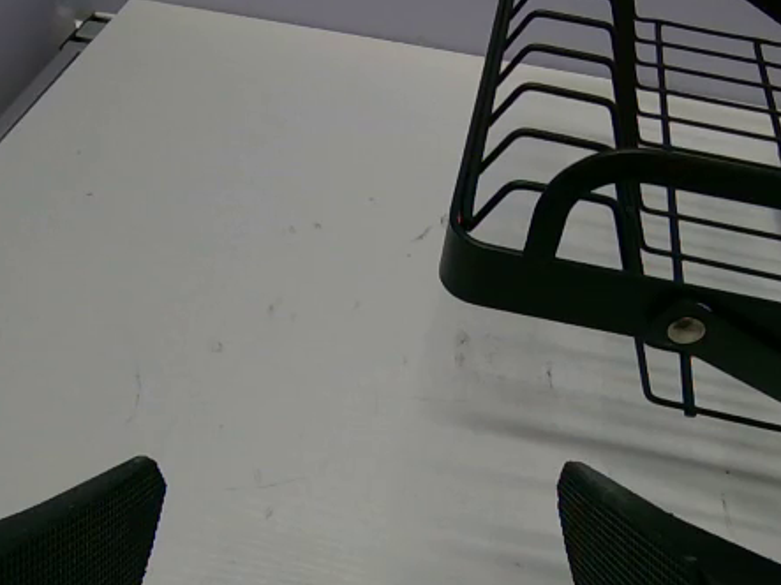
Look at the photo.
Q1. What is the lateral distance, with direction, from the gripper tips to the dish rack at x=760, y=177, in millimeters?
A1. right: 76

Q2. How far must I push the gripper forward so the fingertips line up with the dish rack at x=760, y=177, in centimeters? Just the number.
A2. 3.2

